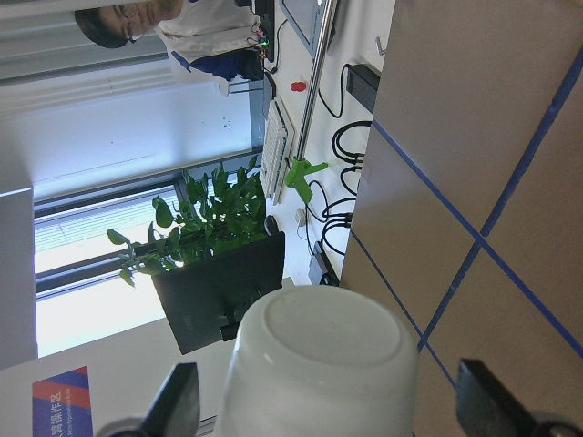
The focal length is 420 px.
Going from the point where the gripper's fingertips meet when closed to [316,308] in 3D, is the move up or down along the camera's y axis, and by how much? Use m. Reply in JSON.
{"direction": "up", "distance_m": 0.026}

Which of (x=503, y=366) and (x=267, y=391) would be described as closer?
(x=267, y=391)

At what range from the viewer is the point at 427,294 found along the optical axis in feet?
1.97

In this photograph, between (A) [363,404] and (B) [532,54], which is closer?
(A) [363,404]

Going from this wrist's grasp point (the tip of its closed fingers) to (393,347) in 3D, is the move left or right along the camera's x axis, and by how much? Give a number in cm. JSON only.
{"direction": "right", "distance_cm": 1.9}

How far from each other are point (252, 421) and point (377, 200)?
1.829 feet

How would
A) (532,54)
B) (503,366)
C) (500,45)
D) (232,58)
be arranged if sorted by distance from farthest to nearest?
(232,58) → (503,366) → (500,45) → (532,54)

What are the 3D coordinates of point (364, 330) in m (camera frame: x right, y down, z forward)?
(0.023, 0.037, 0.139)

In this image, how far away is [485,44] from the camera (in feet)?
1.27

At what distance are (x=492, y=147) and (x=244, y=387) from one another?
14.52 inches

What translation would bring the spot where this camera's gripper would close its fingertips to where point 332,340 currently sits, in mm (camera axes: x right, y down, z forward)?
(1, -18, -24)

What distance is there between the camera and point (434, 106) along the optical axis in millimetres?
477

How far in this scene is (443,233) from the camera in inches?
20.79

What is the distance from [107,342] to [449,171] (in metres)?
2.59

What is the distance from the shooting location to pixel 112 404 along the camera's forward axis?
2297 mm

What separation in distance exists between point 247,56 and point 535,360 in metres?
1.39

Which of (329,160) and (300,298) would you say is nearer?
(300,298)

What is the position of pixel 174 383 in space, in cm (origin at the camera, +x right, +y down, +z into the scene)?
(-3.6, 5.0, 12.8)

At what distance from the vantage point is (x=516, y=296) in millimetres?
441

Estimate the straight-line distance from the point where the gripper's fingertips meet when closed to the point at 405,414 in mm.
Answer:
36

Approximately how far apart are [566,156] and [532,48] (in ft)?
0.30

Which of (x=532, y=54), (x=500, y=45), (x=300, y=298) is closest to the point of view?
(x=300, y=298)

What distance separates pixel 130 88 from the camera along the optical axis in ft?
11.05

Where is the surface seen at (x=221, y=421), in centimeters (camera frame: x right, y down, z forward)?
(-2.3, 6.5, 13.5)

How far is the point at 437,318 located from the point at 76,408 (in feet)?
7.74

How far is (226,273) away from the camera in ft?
3.33

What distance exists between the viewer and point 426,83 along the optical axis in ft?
1.57
